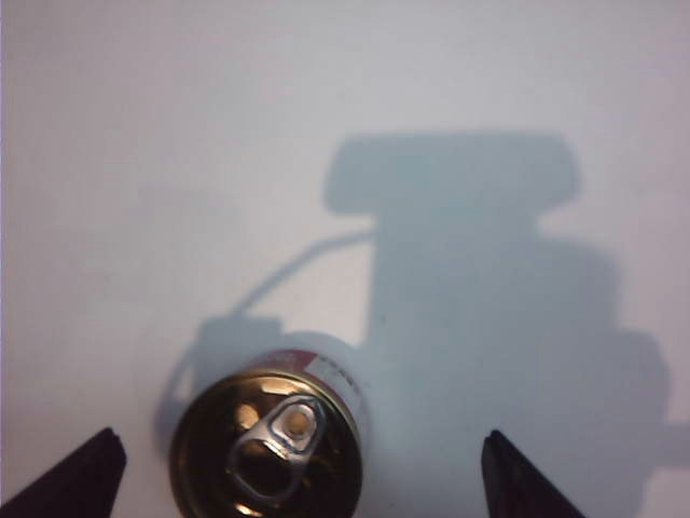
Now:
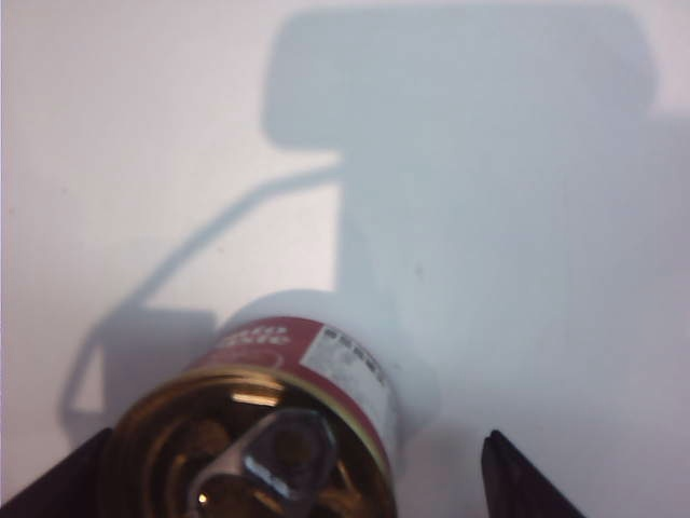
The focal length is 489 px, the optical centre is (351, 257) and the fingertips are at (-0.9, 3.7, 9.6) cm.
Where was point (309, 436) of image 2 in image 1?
[310, 414]
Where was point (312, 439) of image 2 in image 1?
[311, 416]
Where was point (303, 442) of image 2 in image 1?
[305, 418]
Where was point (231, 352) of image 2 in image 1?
[261, 363]
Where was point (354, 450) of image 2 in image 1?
[337, 424]
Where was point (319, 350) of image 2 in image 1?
[315, 366]
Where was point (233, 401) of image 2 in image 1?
[263, 392]
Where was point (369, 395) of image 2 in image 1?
[348, 395]
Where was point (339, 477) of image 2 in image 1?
[327, 444]
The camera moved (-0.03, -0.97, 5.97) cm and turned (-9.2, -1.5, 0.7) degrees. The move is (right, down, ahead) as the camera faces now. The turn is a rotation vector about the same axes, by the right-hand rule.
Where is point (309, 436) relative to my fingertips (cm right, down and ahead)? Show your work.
Same point in image 1: (310, 414)
Lens distortion: small
With the camera's turn undone = (310, 414) rotated by (9.2, 1.5, -0.7) degrees = (326, 331)
Shift in y = 331 - 436 = -105 px
Pixels from centre = 331 - 257 = 74 px
Depth = (focal length * move down - pixels from centre * move ahead) / shift = (489 * (-0.97) - 74 * 5.97) / (-105) = (-474.33 - 441.78) / (-105) = -916.11 / (-105) = 8.7 cm
Right of the camera = (x - centre x) * depth / focal length = (309 - 351) * 8.7 / 489 = -0.7 cm
Down from the camera = (y - centre y) * depth / focal length = (436 - 257) * 8.7 / 489 = 3.2 cm
From the fingertips = (right, down, depth) - fingertips = (-0.7, 3.2, 8.7) - (-0.9, 3.7, 9.6) = (0.2, -0.5, -0.9) cm
Would closing now pinch that exact spot? yes
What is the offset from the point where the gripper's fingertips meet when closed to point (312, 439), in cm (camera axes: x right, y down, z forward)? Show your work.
Same point in image 1: (311, 416)
Lens distortion: small
With the camera's turn undone = (311, 416) rotated by (9.2, 1.5, -0.7) degrees = (327, 333)
Shift in y = 333 - 439 = -106 px
Pixels from centre = 333 - 257 = 76 px
Depth = (focal length * move down - pixels from centre * move ahead) / shift = (489 * (-0.97) - 76 * 5.97) / (-106) = (-474.33 - 453.72) / (-106) = -928.05 / (-106) = 8.8 cm
Right of the camera = (x - centre x) * depth / focal length = (312 - 351) * 8.8 / 489 = -0.7 cm
Down from the camera = (y - centre y) * depth / focal length = (439 - 257) * 8.8 / 489 = 3.3 cm
From the fingertips = (right, down, depth) - fingertips = (-0.7, 3.3, 8.8) - (-0.9, 3.7, 9.6) = (0.2, -0.4, -0.8) cm
Would closing now pinch that exact spot? yes
